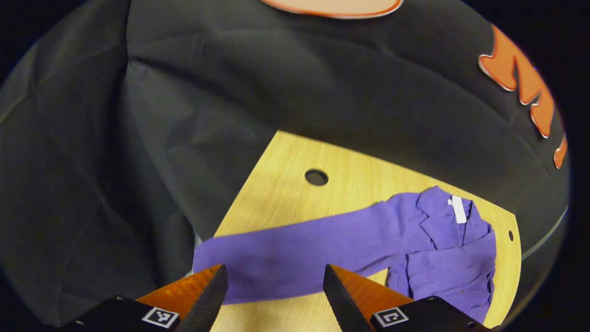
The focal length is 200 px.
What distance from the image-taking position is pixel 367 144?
53.2 cm

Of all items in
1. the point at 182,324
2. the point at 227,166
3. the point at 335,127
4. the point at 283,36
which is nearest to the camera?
the point at 182,324

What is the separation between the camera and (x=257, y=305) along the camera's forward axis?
226mm

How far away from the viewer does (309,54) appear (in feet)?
1.147

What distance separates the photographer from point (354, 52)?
318 mm

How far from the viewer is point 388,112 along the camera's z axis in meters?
0.413

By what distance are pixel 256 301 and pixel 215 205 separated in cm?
58.2

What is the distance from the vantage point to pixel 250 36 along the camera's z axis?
0.330 metres

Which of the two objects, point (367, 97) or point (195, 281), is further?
point (367, 97)

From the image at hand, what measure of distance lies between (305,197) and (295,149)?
0.570 ft

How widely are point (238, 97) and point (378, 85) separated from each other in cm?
34.9

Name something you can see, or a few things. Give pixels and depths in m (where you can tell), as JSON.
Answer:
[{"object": "wooden table", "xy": [286, 193], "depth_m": 0.416}, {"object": "purple garment", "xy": [447, 249]}, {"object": "white collar tag", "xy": [457, 208]}]

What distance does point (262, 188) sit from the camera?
0.416 m

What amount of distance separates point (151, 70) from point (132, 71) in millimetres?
66

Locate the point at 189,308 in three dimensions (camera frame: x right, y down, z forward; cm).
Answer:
(-5.2, 8.1, 6.5)

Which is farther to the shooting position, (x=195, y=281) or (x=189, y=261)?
(x=189, y=261)

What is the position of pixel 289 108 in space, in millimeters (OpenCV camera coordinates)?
(-11, -168, 494)

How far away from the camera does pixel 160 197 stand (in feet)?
2.065
